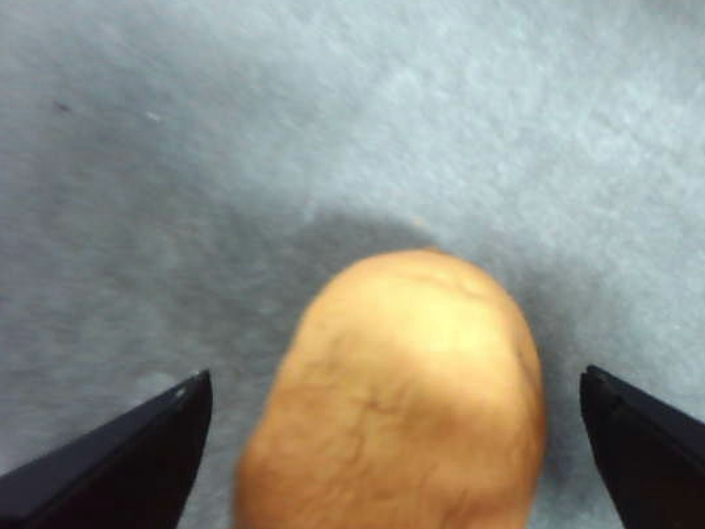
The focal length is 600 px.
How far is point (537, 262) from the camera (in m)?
0.169
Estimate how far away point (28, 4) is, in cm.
20.0
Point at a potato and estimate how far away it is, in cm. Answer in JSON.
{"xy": [401, 427], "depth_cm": 11.2}
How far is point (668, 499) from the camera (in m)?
0.099
